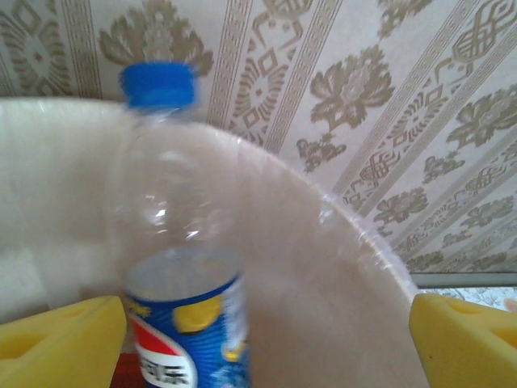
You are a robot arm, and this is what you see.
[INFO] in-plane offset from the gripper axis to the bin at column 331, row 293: right 3.4 cm, down 4.4 cm
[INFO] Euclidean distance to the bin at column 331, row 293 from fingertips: 7.8 cm
